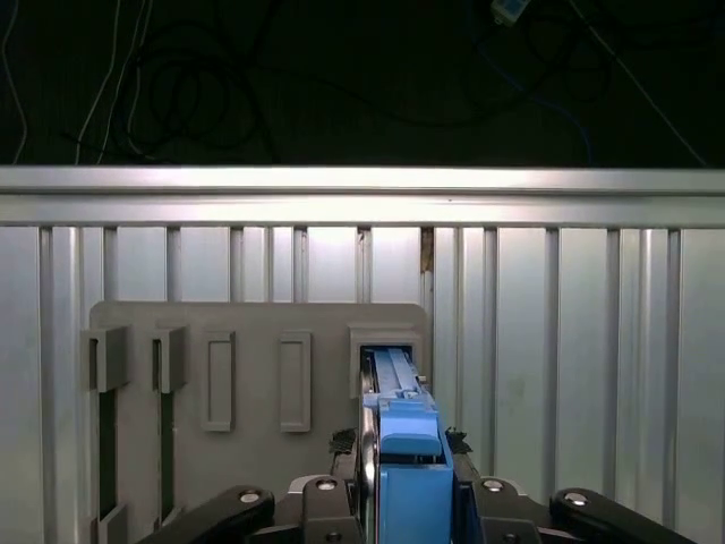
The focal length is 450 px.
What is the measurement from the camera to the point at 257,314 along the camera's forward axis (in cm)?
27.2

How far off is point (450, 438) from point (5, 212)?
0.298 metres

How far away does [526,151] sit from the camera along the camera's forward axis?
1075mm

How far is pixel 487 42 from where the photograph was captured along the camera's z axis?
3.513 feet

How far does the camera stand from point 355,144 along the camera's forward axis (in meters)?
1.072

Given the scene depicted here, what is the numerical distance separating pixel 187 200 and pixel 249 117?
881mm

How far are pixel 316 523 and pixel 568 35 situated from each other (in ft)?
4.182

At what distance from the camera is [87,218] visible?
277 millimetres

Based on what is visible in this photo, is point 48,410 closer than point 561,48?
Yes

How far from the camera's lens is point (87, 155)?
1097 mm

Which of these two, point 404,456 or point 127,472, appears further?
point 127,472

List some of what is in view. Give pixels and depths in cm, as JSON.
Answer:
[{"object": "disk", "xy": [397, 375], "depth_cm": 19.4}, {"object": "fixture plate", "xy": [262, 323], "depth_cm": 27.2}]

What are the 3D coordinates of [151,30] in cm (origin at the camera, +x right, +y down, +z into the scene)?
(-51.7, -60.6, 108.6)

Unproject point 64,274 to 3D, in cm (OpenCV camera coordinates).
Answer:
(-18.7, -0.2, 27.8)

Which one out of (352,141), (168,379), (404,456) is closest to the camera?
(404,456)

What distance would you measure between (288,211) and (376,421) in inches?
6.53

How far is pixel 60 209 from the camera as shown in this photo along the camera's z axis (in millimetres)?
277

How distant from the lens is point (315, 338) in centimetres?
27.2
